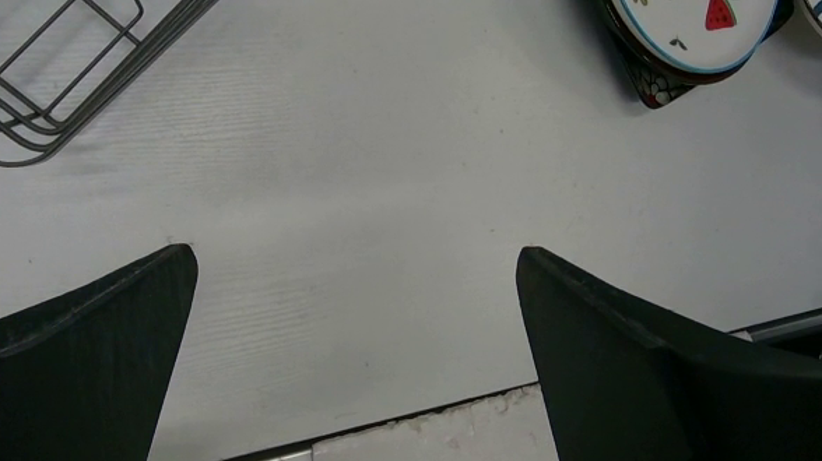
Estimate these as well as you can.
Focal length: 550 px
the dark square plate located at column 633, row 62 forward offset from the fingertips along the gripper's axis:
10.0 inches.
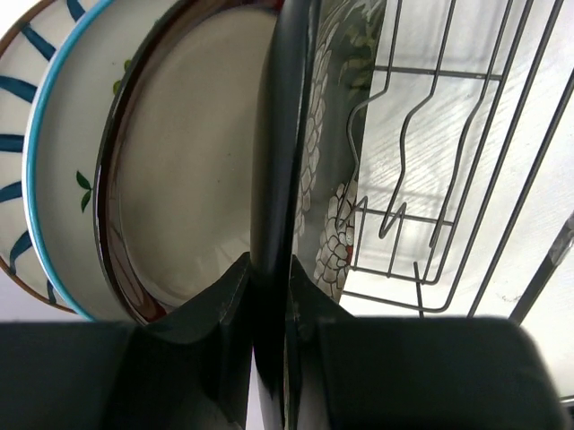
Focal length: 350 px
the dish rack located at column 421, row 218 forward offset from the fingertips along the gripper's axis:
4.3 inches.
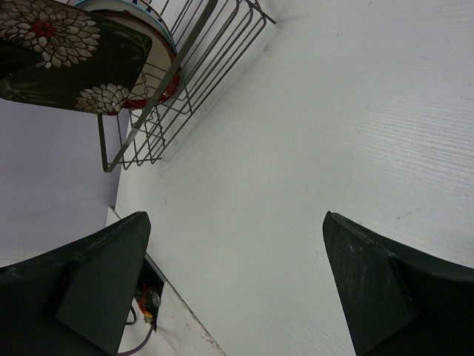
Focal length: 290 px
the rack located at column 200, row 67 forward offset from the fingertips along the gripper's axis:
15.8 inches.
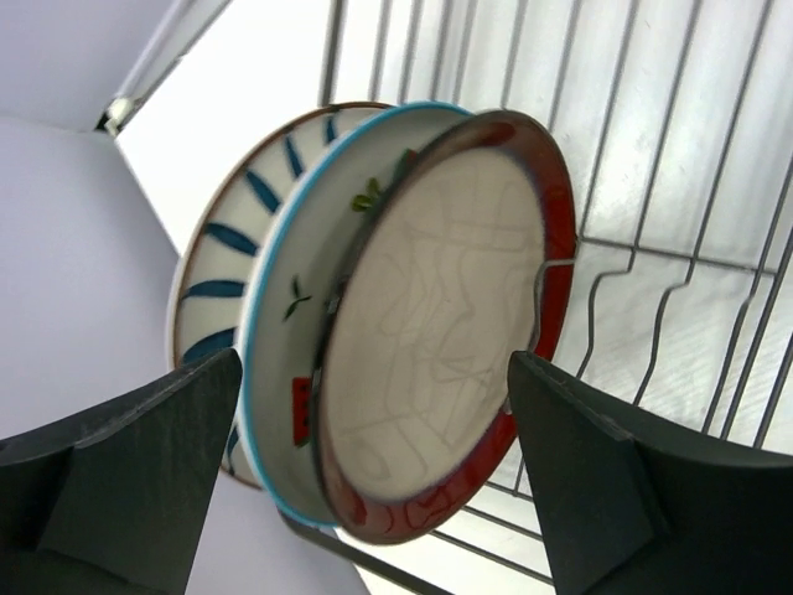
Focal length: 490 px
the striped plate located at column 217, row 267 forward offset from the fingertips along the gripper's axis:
2.0 inches.
